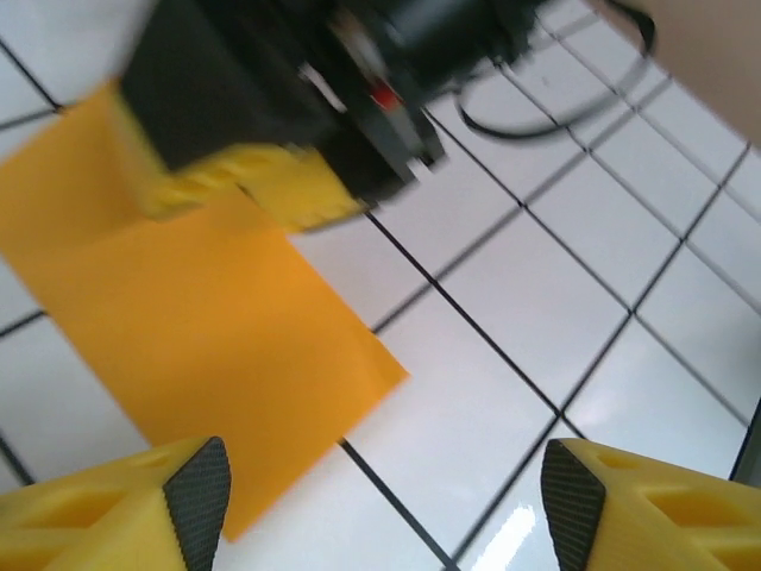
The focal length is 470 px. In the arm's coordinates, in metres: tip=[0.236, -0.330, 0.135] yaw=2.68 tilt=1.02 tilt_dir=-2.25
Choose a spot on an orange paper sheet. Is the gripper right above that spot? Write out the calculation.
Orange paper sheet: at (209, 330)
Going straight down, the gripper lands at: (288, 510)
Error right in the image ≈ -0.045 m
Error up in the image ≈ 0.076 m
Image right, in the arm's axes = (cos(yaw), sin(yaw)) = (cos(2.68), sin(2.68)) = (-0.895, 0.445)
Image up, in the arm's axes = (-sin(yaw), cos(yaw)) = (-0.445, -0.895)
Move = error right × image right + error up × image up = -0.045 × (-0.895, 0.445) + 0.076 × (-0.445, -0.895) = (0.006, -0.088) m
Goal = tip + move = (0.236, -0.330) + (0.006, -0.088) = (0.242, -0.418) m
Distance to move = √(0.006² + (-0.088)²) = 0.088 m
Lined up (within 0.02 m)? 0.088 ≥ 0.02, so no
